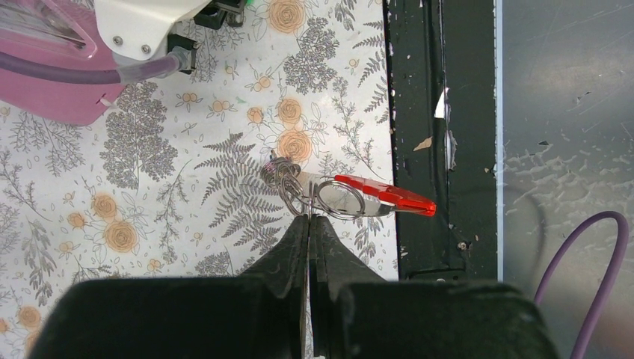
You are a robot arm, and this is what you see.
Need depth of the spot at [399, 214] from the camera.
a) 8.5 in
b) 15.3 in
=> b)
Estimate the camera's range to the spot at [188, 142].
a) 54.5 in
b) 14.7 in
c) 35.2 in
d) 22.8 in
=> b)
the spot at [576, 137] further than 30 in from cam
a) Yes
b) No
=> b)
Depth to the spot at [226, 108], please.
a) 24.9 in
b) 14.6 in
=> b)
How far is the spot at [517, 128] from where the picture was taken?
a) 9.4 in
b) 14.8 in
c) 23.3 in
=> b)
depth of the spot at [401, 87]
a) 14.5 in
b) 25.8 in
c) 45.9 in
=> a)
